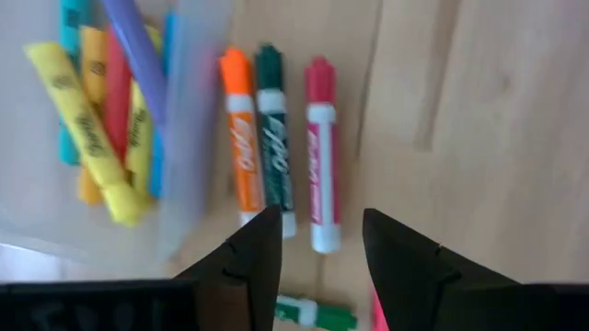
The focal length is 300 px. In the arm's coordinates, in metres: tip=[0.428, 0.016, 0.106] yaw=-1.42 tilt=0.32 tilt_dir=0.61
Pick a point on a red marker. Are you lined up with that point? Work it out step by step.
Red marker: at (117, 77)
Where the gripper would land: (332, 191)
Gap right in the picture ≈ -0.139 m
Gap up in the picture ≈ 0.074 m
Picture right, in the arm's axes = (cos(yaw), sin(yaw)) = (cos(-1.42), sin(-1.42)) = (0.150, -0.989)
Picture up, in the arm's axes = (-sin(yaw), cos(yaw)) = (0.989, 0.150)
Move = gap right × picture right + gap up × picture up = -0.139 × (0.150, -0.989) + 0.074 × (0.989, 0.150) = (0.052, 0.149) m
Goal = tip + move = (0.428, 0.016) + (0.052, 0.149) = (0.480, 0.165) m
Length of the move = √(0.052² + 0.149²) = 0.158 m
Lined up (within 0.02 m)? 0.158 ≥ 0.02, so no
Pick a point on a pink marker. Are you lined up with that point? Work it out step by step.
Pink marker: at (319, 73)
Where the gripper would land: (332, 191)
Gap right in the picture ≈ -0.007 m
Gap up in the picture ≈ 0.072 m
Picture right, in the arm's axes = (cos(yaw), sin(yaw)) = (cos(-1.42), sin(-1.42)) = (0.150, -0.989)
Picture up, in the arm's axes = (-sin(yaw), cos(yaw)) = (0.989, 0.150)
Move = gap right × picture right + gap up × picture up = -0.007 × (0.150, -0.989) + 0.072 × (0.989, 0.150) = (0.070, 0.018) m
Goal = tip + move = (0.428, 0.016) + (0.070, 0.018) = (0.498, 0.034) m
Length of the move = √(0.070² + 0.018²) = 0.072 m
Lined up (within 0.02 m)? 0.072 ≥ 0.02, so no
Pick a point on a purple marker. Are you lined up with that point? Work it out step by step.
Purple marker: at (144, 61)
Where the gripper would land: (332, 191)
Gap right in the picture ≈ -0.106 m
Gap up in the picture ≈ 0.078 m
Picture right, in the arm's axes = (cos(yaw), sin(yaw)) = (cos(-1.42), sin(-1.42)) = (0.150, -0.989)
Picture up, in the arm's axes = (-sin(yaw), cos(yaw)) = (0.989, 0.150)
Move = gap right × picture right + gap up × picture up = -0.106 × (0.150, -0.989) + 0.078 × (0.989, 0.150) = (0.061, 0.117) m
Goal = tip + move = (0.428, 0.016) + (0.061, 0.117) = (0.489, 0.133) m
Length of the move = √(0.061² + 0.117²) = 0.132 m
Lined up (within 0.02 m)? 0.132 ≥ 0.02, so no
